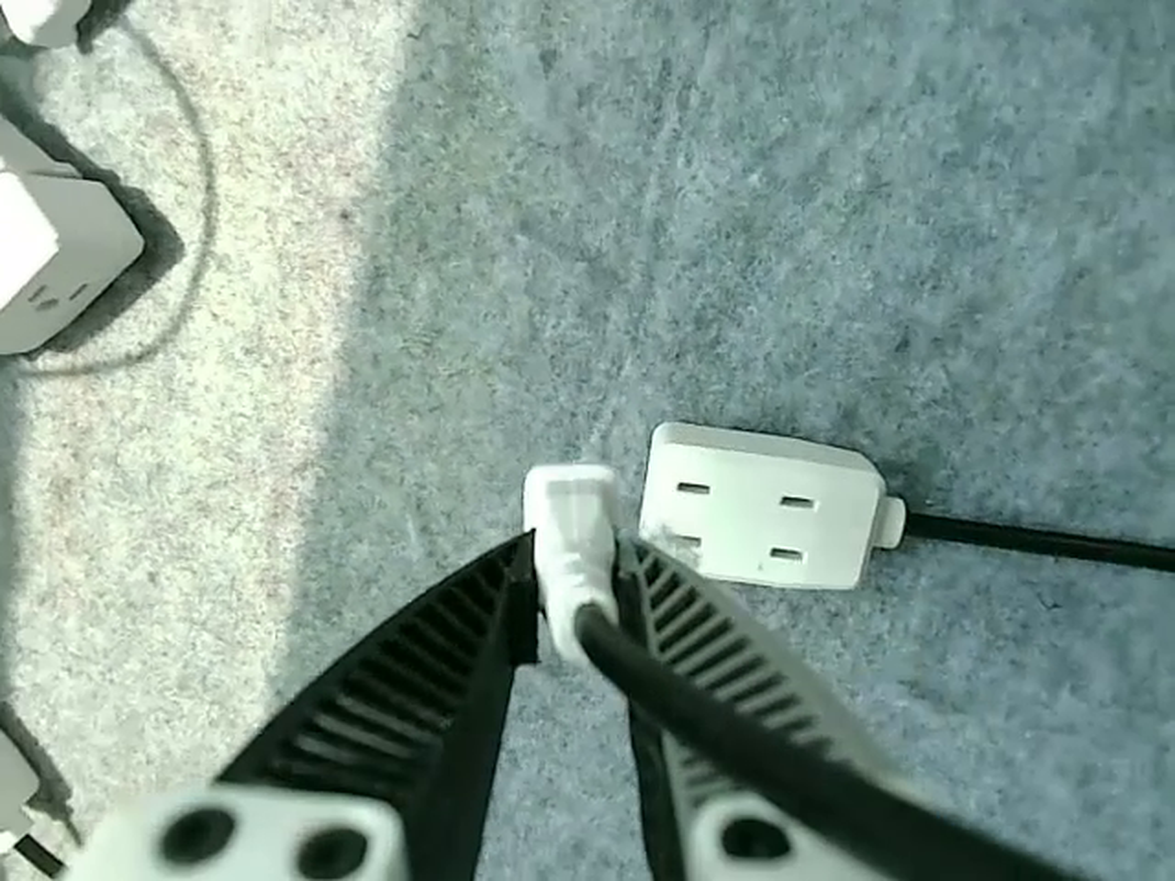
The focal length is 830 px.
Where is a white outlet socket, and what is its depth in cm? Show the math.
Location: (762, 505)
Edge pixels: (643, 493), (903, 529)
Size in the image = sqrt((903 - 643)**2 + (529 - 493)**2) = 262 px
Physical size ~ 5.9 cm
Distance = focal length * physical size / size in the image = 830 * 5.9 / 262 = 18.7 cm
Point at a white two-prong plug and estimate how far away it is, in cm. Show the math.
Location: (566, 524)
Edge pixels: (535, 567), (612, 567)
Size in the image = 612 - 535 = 77 px
Physical size ~ 1.2 cm
Distance = focal length * physical size / size in the image = 830 * 1.2 / 77 = 12.9 cm
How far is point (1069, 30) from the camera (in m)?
0.163
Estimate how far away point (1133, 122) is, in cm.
16.5
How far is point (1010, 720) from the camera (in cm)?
20.2
